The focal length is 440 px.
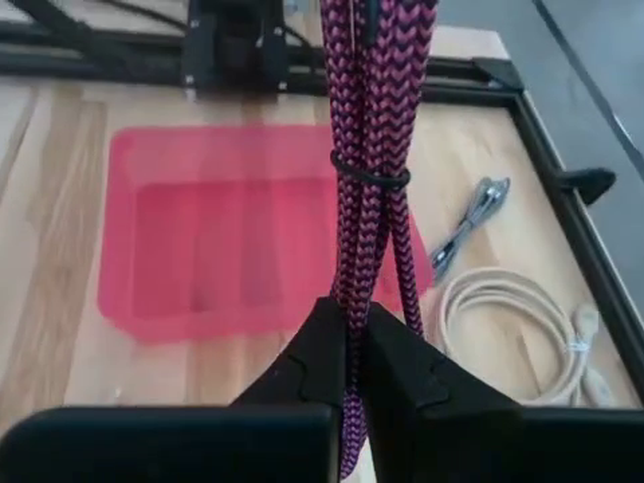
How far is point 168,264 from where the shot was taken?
0.390m

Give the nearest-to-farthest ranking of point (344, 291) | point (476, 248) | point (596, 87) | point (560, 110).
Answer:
point (344, 291), point (476, 248), point (560, 110), point (596, 87)

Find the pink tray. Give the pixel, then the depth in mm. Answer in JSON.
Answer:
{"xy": [242, 227], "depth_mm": 426}

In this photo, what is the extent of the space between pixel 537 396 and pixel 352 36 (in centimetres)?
40.3

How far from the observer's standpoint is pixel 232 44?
501 millimetres

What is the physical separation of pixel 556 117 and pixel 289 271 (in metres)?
2.212

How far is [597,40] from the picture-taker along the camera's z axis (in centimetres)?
265.8

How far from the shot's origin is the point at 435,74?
0.599 m

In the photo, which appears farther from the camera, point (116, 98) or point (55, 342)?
point (116, 98)

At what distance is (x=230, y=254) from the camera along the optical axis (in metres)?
0.407

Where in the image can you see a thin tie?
(372, 168)

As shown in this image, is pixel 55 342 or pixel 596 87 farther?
pixel 596 87

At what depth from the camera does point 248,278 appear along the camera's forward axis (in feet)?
1.305

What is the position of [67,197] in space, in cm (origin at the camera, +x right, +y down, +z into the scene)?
(-24.5, -4.2, 41.0)

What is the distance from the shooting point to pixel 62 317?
35.1 centimetres

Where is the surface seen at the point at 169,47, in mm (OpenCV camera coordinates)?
(-188, -239, 532)

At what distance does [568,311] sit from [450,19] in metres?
2.528

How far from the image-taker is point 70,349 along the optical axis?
1.110 feet

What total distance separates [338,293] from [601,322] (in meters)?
0.449
